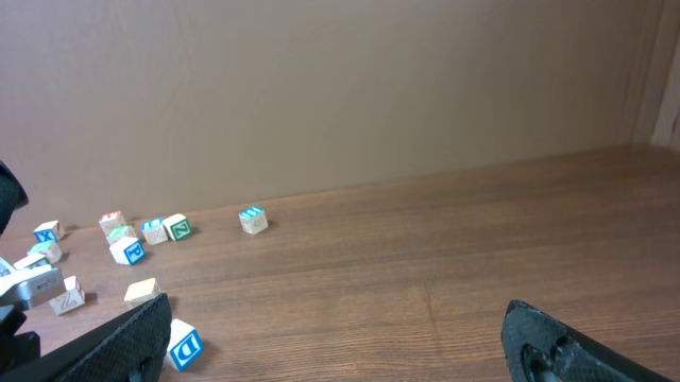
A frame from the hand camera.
The ball-printed cube at x=129, y=253 has a width of 4.2 cm.
